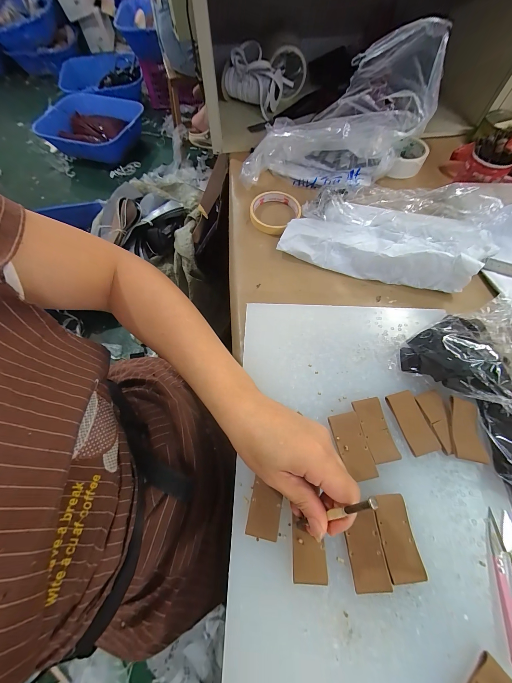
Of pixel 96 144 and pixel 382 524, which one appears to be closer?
pixel 382 524

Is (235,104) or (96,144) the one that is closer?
(235,104)

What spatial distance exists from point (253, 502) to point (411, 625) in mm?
147

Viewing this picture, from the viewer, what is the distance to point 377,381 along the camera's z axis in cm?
27.6

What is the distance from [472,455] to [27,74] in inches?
110.54

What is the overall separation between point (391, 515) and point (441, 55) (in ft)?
1.501

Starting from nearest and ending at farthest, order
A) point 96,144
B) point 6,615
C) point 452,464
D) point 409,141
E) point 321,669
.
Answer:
point 6,615, point 321,669, point 452,464, point 409,141, point 96,144

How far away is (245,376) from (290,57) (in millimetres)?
644

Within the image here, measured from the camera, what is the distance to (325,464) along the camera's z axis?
0.587ft

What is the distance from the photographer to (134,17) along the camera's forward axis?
4.106 ft

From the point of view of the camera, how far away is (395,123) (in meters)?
0.319

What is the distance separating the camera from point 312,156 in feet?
1.502

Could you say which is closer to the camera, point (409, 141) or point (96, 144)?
point (409, 141)

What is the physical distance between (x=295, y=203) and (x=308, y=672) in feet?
1.829

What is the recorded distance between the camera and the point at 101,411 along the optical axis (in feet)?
0.855

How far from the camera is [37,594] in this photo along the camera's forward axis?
16.1 centimetres

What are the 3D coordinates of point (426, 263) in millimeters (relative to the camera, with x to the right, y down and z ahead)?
(226, -104, 333)

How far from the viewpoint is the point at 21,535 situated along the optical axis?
15.5 centimetres

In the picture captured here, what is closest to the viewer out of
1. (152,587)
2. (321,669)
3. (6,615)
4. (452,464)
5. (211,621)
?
(6,615)

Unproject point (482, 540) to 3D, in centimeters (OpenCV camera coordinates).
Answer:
(19.5, 17.1, 21.6)

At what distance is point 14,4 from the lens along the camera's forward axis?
54.75 inches

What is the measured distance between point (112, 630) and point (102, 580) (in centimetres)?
13.0

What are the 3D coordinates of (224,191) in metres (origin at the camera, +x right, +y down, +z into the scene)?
(-0.066, -0.314, 0.525)
